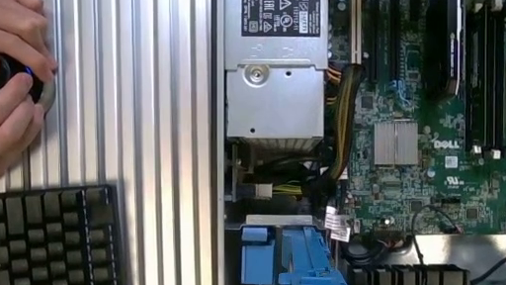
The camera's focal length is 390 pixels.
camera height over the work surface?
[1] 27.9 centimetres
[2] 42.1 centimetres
2
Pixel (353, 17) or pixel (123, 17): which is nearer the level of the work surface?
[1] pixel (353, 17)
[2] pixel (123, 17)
2
